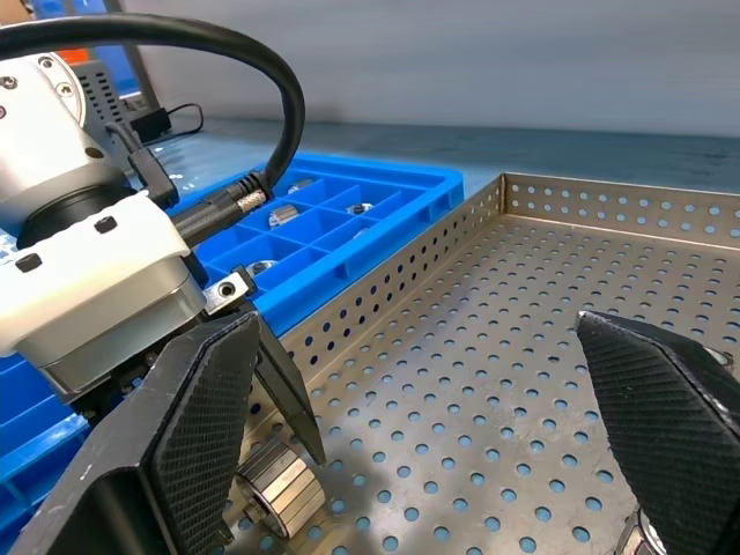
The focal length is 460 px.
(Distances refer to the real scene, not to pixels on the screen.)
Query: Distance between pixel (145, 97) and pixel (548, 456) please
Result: Estimated: 52.0 inches.
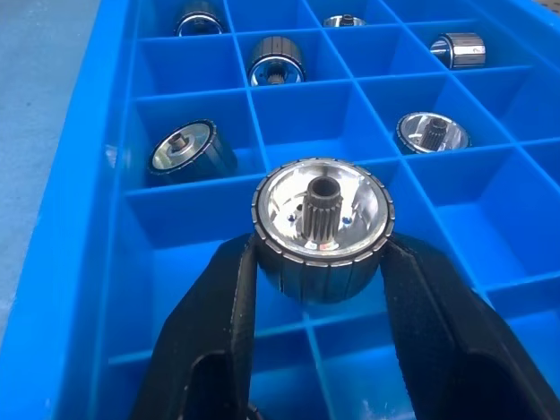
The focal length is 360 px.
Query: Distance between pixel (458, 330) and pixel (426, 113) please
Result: Estimated: 5.2 inches.
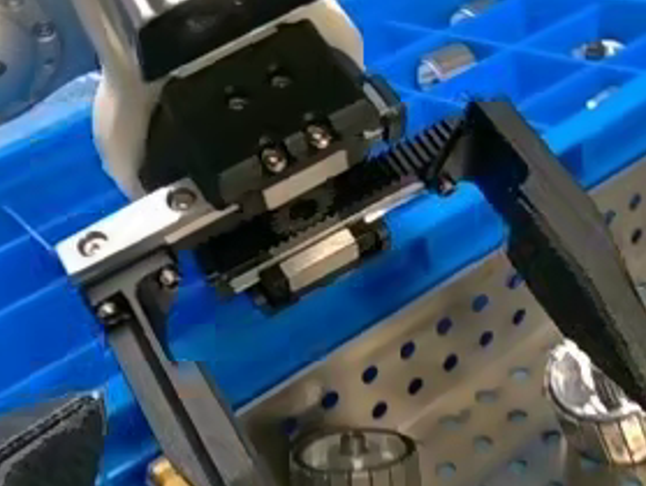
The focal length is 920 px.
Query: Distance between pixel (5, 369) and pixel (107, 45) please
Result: Estimated: 7.5 inches.
